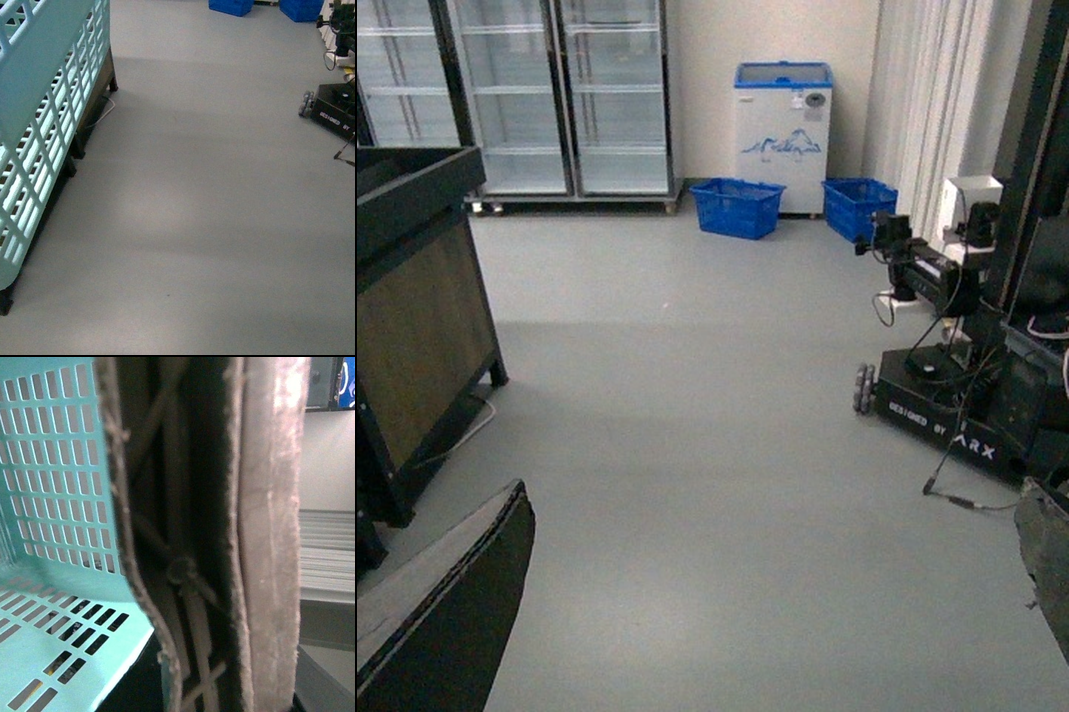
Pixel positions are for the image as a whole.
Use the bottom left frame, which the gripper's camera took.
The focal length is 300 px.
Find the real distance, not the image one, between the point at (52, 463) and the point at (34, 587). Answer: Close to 129 mm.
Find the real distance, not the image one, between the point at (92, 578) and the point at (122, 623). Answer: Close to 70 mm.
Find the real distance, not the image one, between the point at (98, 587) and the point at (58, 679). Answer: Close to 99 mm.
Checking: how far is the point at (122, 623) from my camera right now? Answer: It's about 257 mm away.
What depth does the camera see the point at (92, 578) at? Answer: That's 305 mm.
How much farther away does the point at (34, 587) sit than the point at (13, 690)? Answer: Roughly 97 mm farther from the camera.
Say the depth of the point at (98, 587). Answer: It's about 296 mm away.
